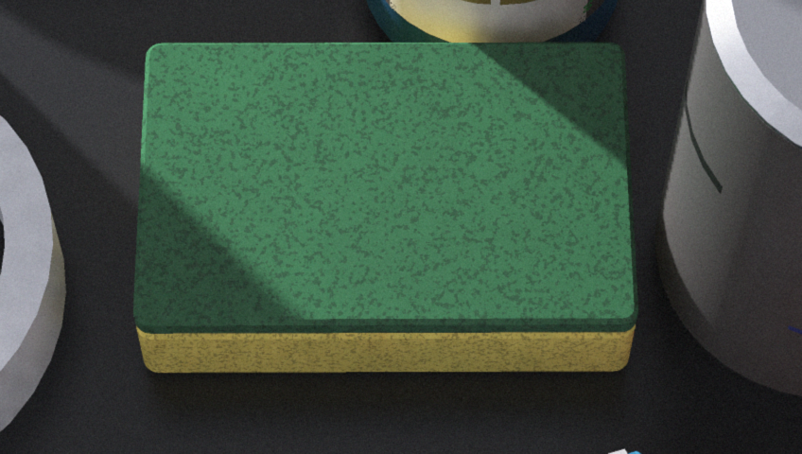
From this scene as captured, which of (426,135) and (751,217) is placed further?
(426,135)

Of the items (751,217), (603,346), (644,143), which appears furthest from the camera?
(644,143)

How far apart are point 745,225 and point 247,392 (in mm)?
122

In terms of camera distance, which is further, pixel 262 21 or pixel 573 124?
pixel 262 21

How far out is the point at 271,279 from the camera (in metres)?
0.526

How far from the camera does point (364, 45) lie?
0.552 metres

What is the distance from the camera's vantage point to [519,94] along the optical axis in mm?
547

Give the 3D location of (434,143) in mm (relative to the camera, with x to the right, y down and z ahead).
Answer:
(7, -18, 541)

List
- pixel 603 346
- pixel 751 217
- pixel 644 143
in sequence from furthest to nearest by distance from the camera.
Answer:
pixel 644 143 > pixel 603 346 > pixel 751 217

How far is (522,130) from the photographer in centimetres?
54.2

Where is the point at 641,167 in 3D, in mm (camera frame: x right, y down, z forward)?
(55, -14, 570)

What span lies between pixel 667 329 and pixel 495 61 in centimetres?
7.1

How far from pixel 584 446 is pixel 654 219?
0.058 meters

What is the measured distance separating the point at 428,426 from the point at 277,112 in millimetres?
76

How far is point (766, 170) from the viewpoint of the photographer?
0.466 m

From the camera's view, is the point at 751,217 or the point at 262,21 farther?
the point at 262,21

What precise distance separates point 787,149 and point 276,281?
0.403ft

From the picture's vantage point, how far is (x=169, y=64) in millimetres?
550

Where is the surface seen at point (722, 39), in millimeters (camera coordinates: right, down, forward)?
(60, -35, 460)

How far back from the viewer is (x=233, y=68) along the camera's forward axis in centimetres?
54.9

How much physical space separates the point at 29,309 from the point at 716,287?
0.145m

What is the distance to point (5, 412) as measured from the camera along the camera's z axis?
53.5cm

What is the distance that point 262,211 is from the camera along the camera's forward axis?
533 mm
